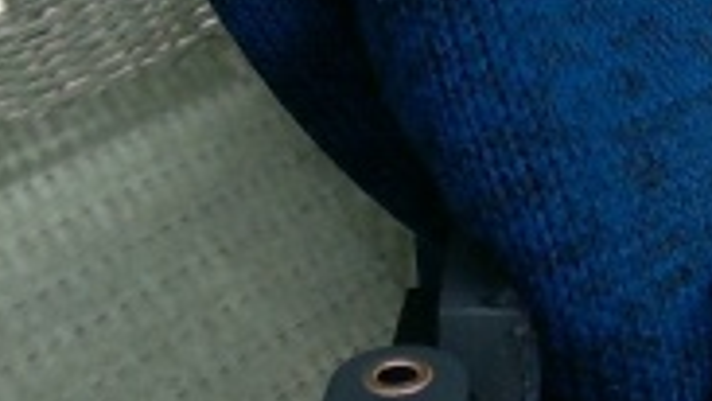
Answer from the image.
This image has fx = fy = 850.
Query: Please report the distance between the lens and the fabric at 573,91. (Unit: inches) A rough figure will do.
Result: Looks like 3 in.
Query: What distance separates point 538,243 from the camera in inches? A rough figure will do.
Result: About 3 in.
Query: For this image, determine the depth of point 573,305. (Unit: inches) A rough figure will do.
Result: It's 3 in away.
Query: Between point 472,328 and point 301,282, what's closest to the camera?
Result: It looks like point 472,328 is nearer.
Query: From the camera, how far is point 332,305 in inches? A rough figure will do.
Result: Depth: 16 in.
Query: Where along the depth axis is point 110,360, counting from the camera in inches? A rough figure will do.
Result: It's roughly 16 in from the lens.
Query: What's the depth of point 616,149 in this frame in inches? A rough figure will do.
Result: I'd say 3 in.
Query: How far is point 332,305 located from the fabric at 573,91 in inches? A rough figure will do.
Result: That's roughly 13 in.
